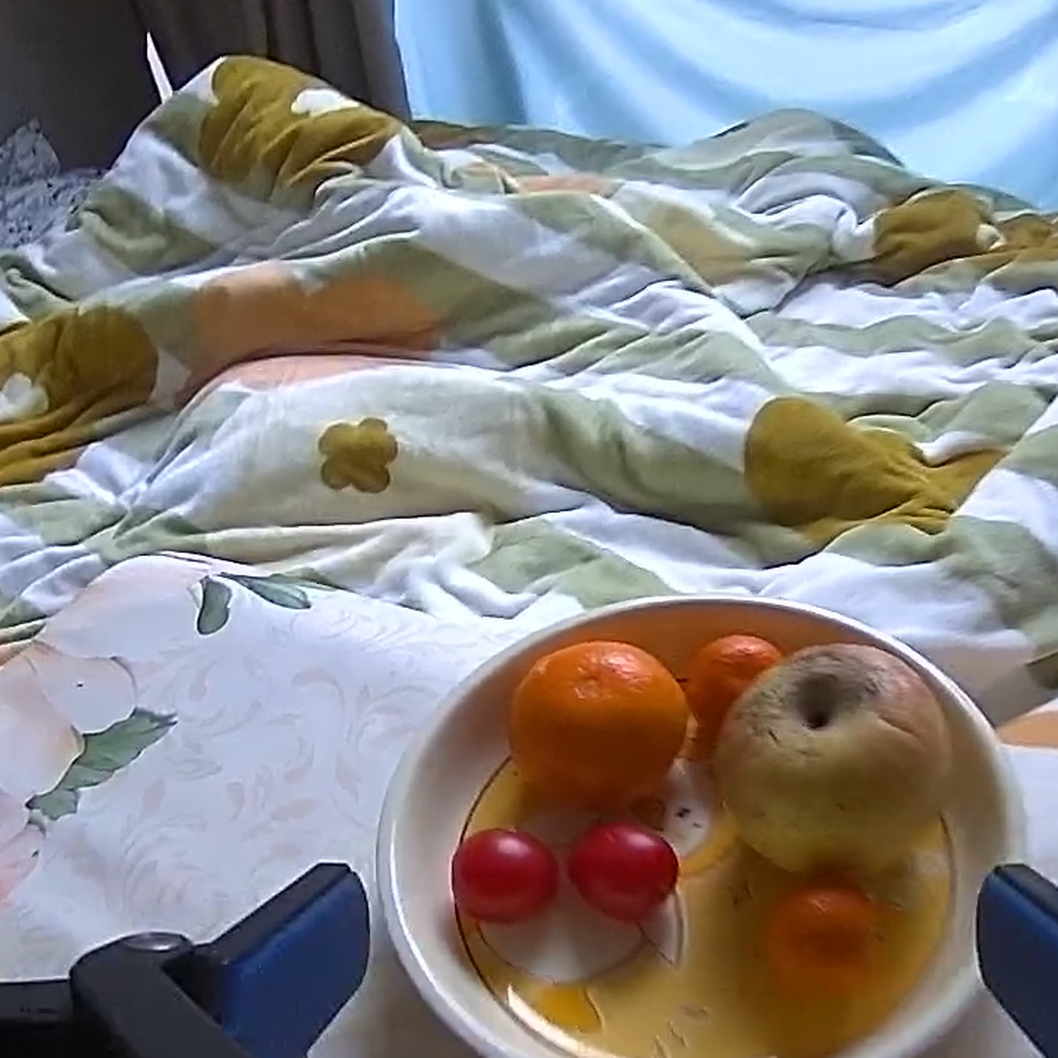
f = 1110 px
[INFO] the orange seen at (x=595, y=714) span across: 5.6 centimetres
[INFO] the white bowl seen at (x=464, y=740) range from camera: 36.8 centimetres
